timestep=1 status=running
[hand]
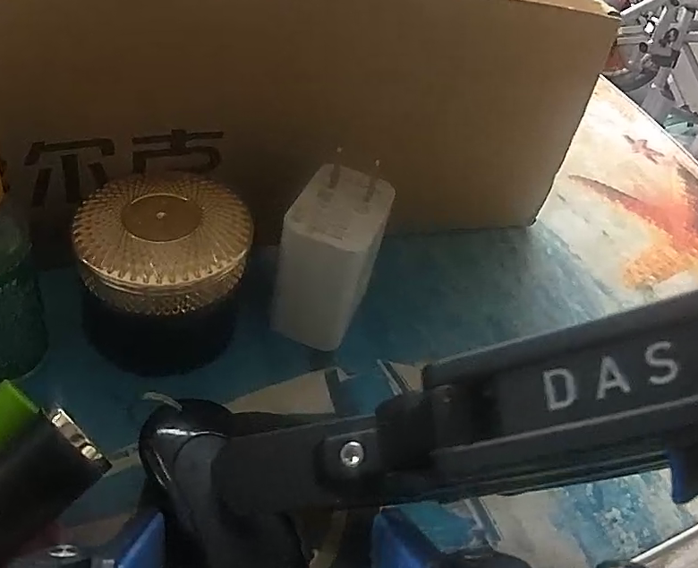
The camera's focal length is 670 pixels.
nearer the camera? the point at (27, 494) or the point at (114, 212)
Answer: the point at (27, 494)
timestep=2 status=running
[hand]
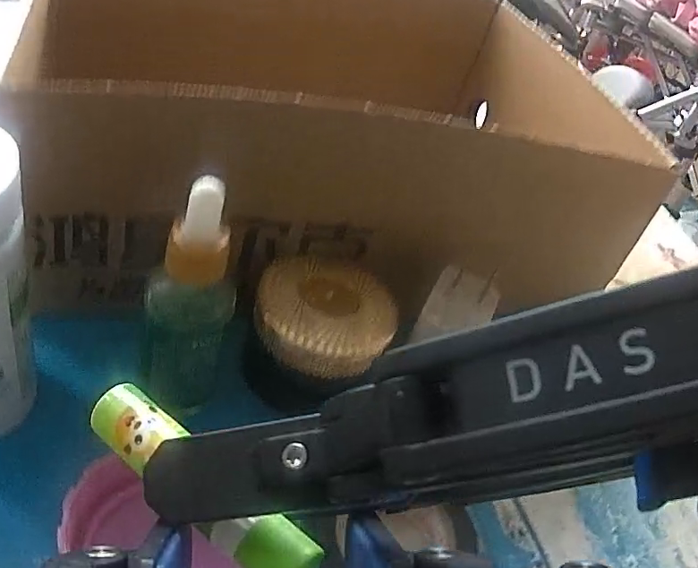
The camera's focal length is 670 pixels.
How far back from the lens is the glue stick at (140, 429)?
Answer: about 13.1 centimeters
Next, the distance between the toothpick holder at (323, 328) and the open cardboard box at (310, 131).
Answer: about 6.8 centimeters
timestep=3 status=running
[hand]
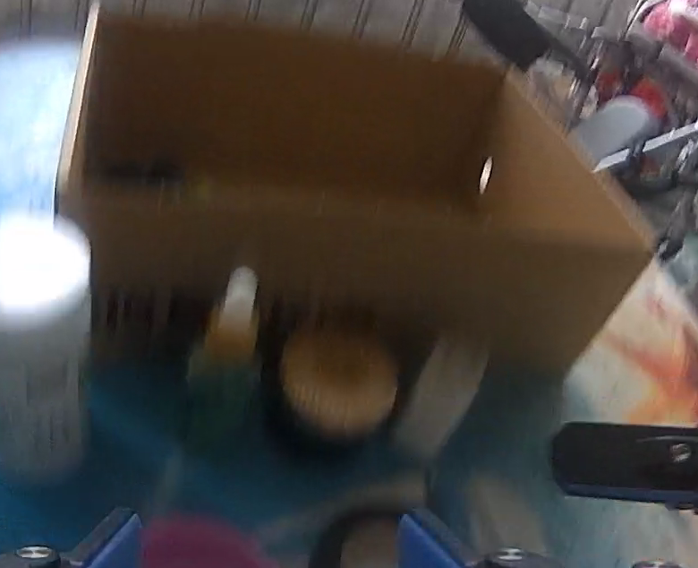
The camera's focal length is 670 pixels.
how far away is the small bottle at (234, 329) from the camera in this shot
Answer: about 25.2 centimeters
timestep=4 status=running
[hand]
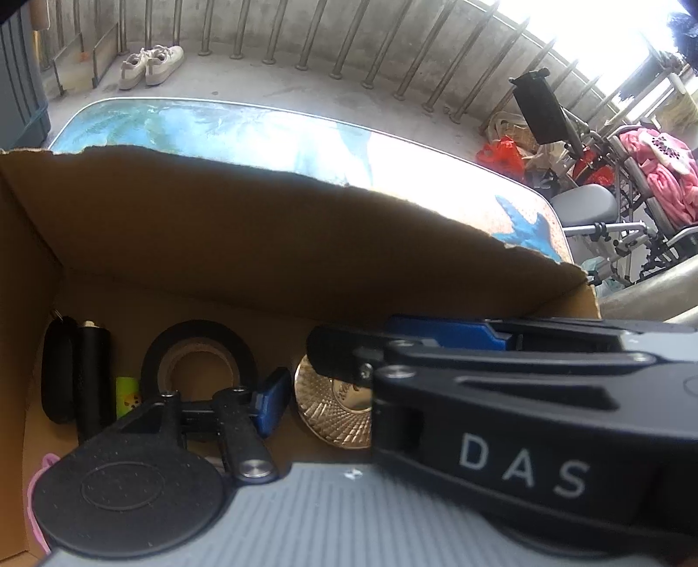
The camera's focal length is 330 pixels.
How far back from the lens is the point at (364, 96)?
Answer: about 120.7 centimeters
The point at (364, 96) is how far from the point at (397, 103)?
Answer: about 15.9 centimeters
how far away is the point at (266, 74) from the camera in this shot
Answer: about 107.5 centimeters
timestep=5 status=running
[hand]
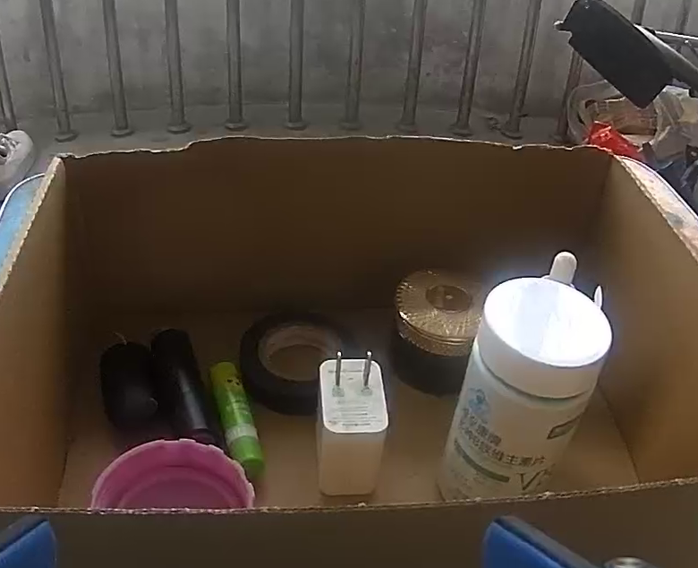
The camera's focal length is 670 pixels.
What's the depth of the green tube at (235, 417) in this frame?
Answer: about 31.9 centimeters
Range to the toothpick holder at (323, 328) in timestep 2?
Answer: about 23.4 centimeters
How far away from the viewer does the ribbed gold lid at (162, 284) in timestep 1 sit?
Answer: about 18.4 centimeters
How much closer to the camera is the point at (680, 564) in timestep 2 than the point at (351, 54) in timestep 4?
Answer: 82.4 centimeters
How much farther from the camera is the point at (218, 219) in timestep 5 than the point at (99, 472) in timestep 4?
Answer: 32.0 centimeters
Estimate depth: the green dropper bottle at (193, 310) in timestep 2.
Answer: about 20.4 centimeters
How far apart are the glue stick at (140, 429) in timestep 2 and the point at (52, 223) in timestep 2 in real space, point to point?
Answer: about 11.7 centimeters
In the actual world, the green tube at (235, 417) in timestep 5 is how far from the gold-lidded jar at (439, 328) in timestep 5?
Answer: about 11.6 centimeters
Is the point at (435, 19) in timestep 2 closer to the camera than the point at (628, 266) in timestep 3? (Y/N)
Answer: N
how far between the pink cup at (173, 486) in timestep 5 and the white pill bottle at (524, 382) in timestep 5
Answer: about 15.2 centimeters
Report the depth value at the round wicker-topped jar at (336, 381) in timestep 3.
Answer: about 29.0 centimeters
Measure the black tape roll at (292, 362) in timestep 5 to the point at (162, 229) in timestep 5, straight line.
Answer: about 10.3 centimeters
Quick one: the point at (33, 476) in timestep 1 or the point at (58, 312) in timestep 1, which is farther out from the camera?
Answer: the point at (58, 312) in timestep 1
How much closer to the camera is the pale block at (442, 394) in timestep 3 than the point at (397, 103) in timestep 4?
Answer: 95.4 centimeters
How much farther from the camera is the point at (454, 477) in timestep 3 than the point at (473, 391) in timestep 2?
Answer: 23.8 centimeters
